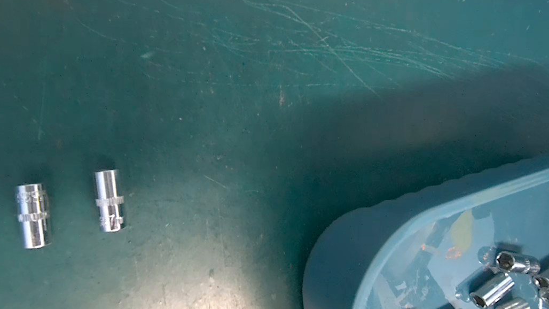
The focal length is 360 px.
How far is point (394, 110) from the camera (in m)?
0.209
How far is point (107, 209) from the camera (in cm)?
15.6
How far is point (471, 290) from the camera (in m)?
0.234
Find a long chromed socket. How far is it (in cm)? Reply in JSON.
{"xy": [108, 197], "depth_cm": 15.6}
